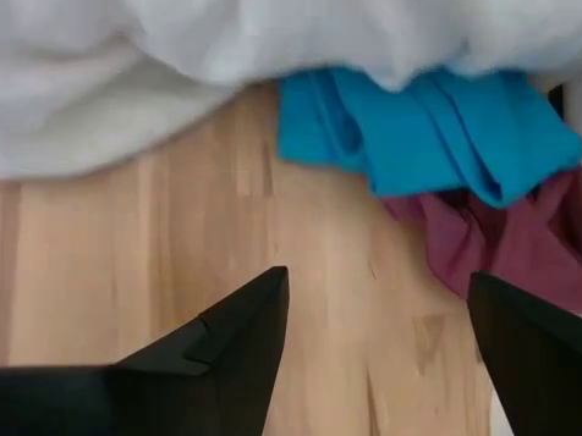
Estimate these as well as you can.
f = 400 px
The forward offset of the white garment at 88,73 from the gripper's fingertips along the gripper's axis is 0.059 metres.
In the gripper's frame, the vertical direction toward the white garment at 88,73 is up.
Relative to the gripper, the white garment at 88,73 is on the left.
